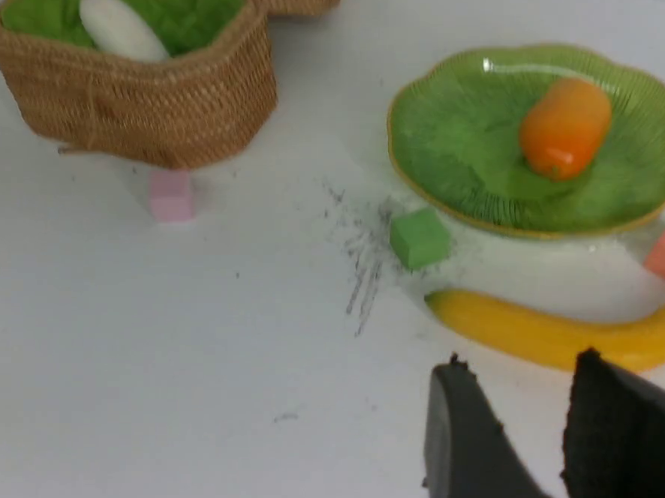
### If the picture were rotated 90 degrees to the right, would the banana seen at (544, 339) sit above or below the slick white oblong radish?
Below

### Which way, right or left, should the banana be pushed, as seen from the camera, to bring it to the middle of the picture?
Left

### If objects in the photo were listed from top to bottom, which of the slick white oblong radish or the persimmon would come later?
The persimmon

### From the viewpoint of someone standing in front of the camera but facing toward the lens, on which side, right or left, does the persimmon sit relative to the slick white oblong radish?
Left

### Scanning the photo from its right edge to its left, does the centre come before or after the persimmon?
After

